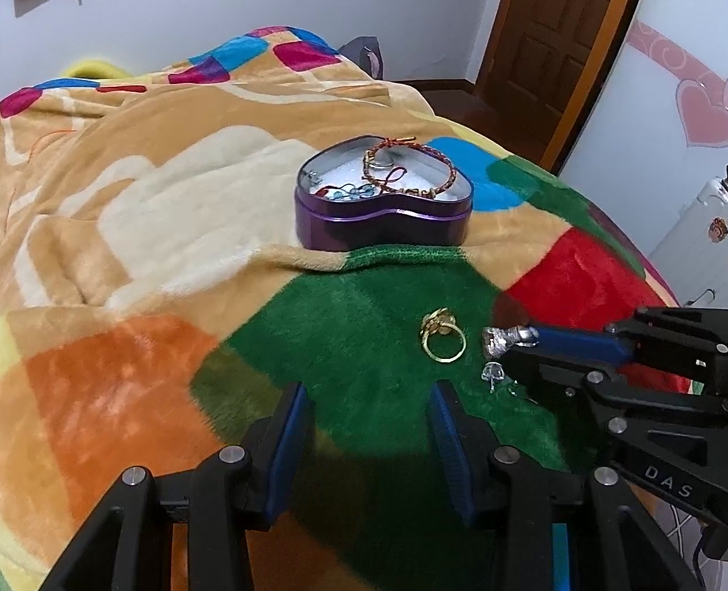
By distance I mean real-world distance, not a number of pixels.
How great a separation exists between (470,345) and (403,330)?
3.3 centimetres

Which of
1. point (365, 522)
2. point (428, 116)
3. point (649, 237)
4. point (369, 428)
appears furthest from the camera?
point (649, 237)

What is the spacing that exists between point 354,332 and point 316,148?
0.559 ft

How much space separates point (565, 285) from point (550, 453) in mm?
104

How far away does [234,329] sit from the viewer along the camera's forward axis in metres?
0.152

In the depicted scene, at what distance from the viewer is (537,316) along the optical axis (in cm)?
16.8

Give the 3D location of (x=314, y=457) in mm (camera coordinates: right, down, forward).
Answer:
(-18, 60, 117)

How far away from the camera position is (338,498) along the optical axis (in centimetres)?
10.6

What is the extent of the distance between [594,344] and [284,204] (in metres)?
0.197

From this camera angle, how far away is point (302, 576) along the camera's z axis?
0.080 m

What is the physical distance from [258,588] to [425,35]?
206.3cm

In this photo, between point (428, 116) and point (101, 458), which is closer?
point (101, 458)

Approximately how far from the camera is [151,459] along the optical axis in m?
0.089

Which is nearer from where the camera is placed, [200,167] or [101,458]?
[101,458]

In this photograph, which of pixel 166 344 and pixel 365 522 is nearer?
pixel 365 522

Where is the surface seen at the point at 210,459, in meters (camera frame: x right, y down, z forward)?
(-0.038, 0.041, 0.072)

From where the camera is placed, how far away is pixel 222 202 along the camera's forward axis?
0.212 meters

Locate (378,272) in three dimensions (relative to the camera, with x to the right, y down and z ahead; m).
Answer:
(0.008, -0.012, 0.179)

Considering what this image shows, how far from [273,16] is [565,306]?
4.883 feet

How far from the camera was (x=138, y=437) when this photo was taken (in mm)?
93

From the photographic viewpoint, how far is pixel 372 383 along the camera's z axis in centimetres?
14.1

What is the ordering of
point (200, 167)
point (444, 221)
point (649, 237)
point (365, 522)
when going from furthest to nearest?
1. point (649, 237)
2. point (200, 167)
3. point (444, 221)
4. point (365, 522)

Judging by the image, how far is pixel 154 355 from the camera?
137 millimetres
